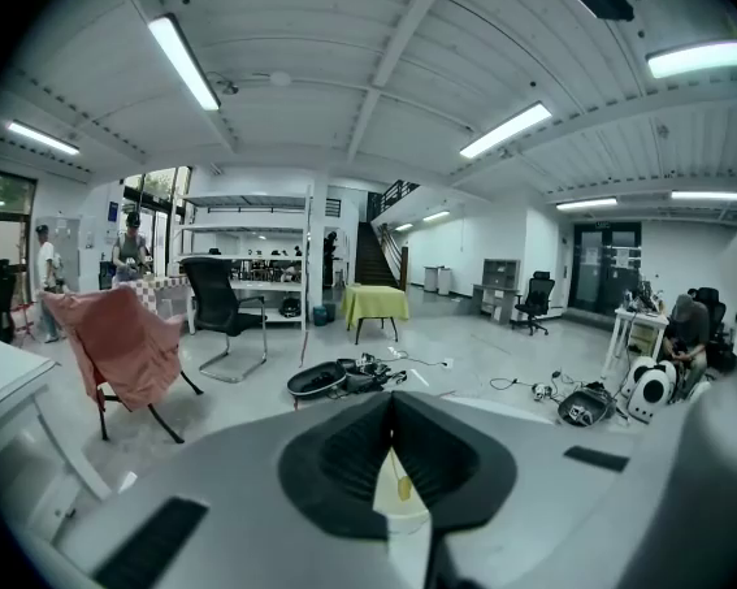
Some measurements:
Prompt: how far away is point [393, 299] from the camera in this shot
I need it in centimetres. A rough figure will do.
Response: It's about 225cm away.

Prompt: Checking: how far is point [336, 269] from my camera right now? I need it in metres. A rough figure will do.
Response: I'd say 5.66m.

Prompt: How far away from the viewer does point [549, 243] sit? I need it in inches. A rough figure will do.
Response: Roughly 122in.

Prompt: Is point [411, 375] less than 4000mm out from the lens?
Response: Yes.

